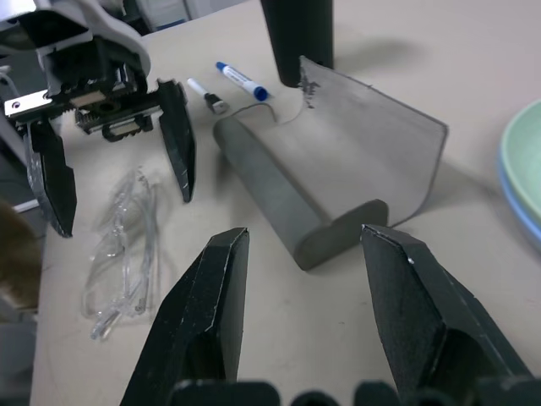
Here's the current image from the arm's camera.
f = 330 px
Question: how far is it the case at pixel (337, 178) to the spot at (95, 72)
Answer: 0.16 m

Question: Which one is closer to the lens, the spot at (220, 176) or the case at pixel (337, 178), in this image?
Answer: the case at pixel (337, 178)

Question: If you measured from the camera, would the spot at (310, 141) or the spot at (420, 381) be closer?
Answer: the spot at (420, 381)

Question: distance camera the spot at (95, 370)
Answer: 0.17 m

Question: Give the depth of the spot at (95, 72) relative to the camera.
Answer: 0.19 m

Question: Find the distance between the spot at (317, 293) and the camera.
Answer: 0.17 m

